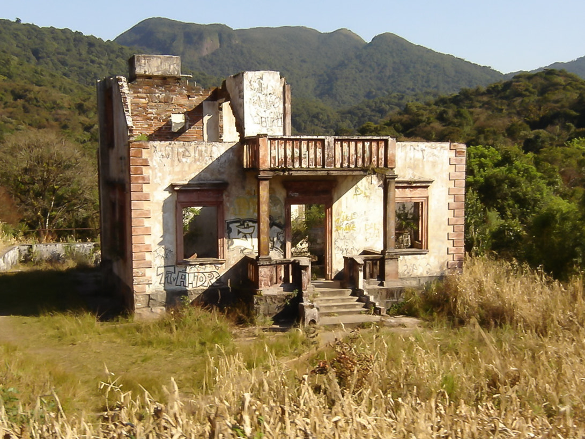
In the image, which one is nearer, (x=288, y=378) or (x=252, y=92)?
(x=288, y=378)

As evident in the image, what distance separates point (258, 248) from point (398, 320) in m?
3.66

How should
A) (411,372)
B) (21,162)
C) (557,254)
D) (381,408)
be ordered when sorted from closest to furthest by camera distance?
(381,408) < (411,372) < (557,254) < (21,162)

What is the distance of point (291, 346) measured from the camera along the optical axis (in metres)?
11.3

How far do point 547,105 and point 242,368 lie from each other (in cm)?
5091

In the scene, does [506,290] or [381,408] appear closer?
[381,408]

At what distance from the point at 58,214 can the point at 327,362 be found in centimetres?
2419

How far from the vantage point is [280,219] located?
15.1m

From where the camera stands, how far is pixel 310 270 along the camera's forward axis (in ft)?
48.9

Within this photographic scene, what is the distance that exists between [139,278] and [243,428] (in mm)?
9154

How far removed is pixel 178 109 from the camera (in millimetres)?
18469

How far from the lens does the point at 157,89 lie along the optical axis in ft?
59.7

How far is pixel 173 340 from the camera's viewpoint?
39.7 feet

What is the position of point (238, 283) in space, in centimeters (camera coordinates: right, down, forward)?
(-131, 156, 1475)

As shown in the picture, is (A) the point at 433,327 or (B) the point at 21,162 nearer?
(A) the point at 433,327

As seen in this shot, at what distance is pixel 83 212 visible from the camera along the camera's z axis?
29.6 metres

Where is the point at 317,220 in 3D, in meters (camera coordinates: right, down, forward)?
(0.76, 0.02, 18.47)

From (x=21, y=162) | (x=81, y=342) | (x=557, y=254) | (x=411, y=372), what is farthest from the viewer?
(x=21, y=162)

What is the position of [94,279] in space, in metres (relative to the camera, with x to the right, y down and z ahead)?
(-6.62, 2.00, 20.16)

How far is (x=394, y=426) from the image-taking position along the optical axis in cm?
577

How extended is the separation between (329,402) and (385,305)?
25.2 feet

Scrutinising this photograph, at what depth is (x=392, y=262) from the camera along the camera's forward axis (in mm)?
15008

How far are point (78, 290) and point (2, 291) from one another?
2199 millimetres
